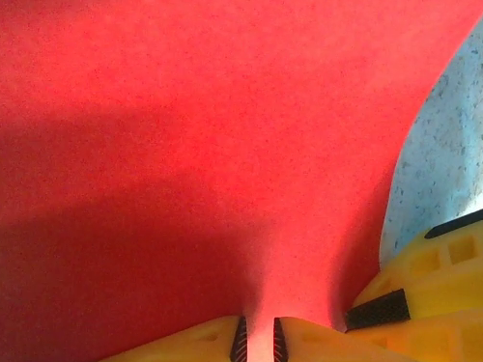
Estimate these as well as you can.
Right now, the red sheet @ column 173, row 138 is 0.053 meters from the gripper tips.
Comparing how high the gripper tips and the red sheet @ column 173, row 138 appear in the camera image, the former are lower.
